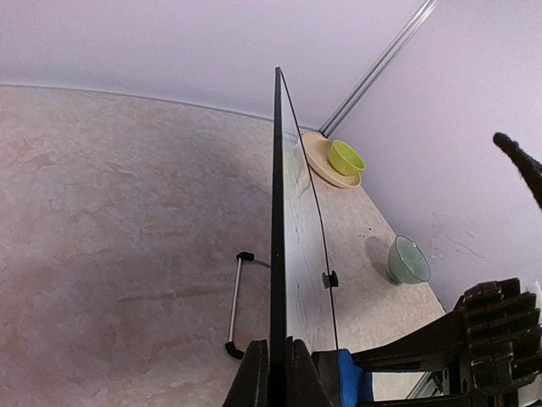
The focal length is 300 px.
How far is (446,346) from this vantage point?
12.5 cm

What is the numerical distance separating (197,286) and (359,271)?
13.25 inches

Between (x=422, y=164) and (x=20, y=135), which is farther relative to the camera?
(x=422, y=164)

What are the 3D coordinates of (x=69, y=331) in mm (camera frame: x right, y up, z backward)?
(-200, -125, -229)

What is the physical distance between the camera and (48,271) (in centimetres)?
25.2

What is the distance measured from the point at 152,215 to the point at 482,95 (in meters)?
0.822

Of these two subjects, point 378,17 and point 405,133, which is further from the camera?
point 405,133

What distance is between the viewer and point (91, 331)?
0.801 ft

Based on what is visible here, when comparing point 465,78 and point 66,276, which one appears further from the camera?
point 465,78

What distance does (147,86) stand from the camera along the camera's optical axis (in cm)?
56.8

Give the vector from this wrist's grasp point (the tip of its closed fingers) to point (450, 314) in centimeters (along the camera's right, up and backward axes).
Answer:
(9.5, -0.9, -4.0)

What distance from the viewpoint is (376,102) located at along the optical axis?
2.871 feet

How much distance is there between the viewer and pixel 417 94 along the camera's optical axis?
769mm

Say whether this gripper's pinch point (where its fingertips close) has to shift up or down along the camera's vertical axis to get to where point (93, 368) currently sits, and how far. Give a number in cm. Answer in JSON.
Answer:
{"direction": "down", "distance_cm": 10.6}

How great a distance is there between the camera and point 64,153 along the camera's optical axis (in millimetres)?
357

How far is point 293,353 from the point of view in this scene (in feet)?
0.269

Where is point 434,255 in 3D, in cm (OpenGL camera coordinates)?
(46.0, -14.6, -75.6)

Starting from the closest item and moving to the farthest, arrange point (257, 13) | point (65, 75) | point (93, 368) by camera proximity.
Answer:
point (93, 368) → point (65, 75) → point (257, 13)

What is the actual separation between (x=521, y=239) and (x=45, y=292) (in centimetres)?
92.3

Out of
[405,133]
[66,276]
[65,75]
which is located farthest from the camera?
[405,133]

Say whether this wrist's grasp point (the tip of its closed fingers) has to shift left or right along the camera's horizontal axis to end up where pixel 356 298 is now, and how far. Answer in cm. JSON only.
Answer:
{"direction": "right", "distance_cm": 15.1}

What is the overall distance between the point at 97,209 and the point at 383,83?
2.827 feet

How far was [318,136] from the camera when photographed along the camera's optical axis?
2.721ft

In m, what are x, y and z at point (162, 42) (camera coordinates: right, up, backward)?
(-0.216, 0.317, -0.504)

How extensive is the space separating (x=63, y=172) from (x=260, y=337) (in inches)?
13.45

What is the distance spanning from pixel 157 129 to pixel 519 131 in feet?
2.745

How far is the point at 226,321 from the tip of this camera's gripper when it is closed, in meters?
0.271
